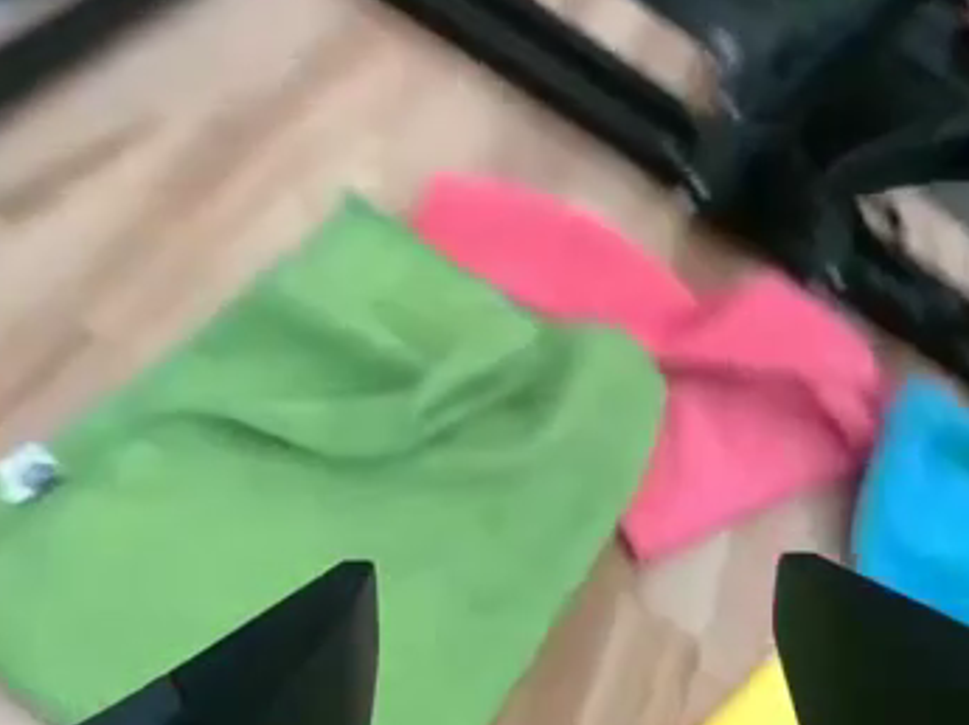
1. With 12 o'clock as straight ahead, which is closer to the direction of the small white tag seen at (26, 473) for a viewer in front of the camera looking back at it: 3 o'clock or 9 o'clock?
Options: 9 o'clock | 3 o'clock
3 o'clock
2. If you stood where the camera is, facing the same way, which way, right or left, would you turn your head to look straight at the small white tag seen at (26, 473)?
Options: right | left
left
